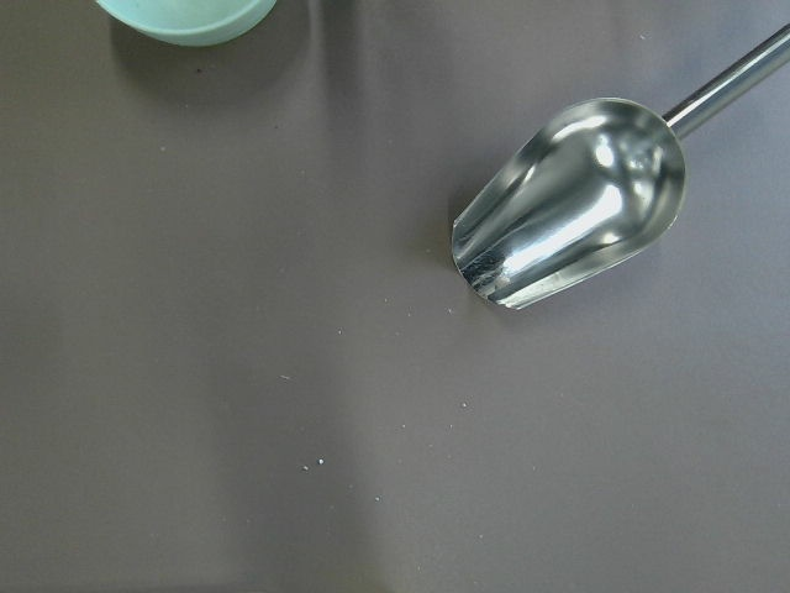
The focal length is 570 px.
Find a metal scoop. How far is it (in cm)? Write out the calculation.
Pixel: (590, 190)
Edges: (582, 103), (679, 208)
Apparent size = sqrt((679 - 582)^2 + (208 - 103)^2) = 143 px
Real size ≈ 8.9 cm
Depth = focal length * real size / apparent size = 570 * 8.9 / 143 = 35.5 cm
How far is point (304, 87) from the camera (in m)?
0.387
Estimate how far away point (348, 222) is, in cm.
38.5
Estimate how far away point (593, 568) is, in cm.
37.7
